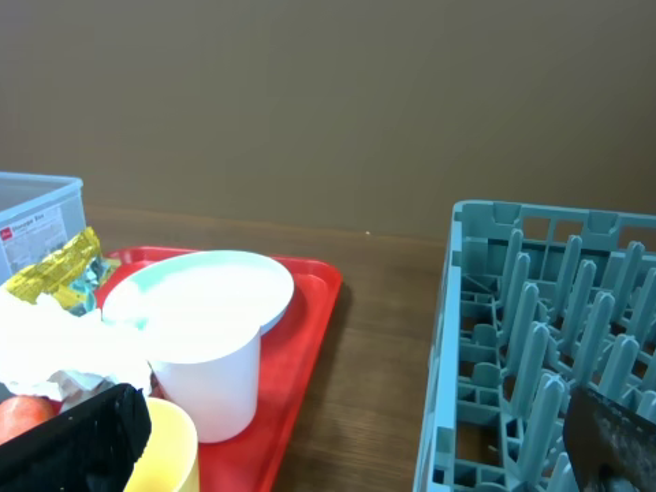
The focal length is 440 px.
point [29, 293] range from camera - 0.36 meters
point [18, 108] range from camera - 0.73 meters
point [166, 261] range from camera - 0.52 meters
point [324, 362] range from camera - 0.39 meters
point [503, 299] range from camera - 0.44 meters
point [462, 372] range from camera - 0.37 meters
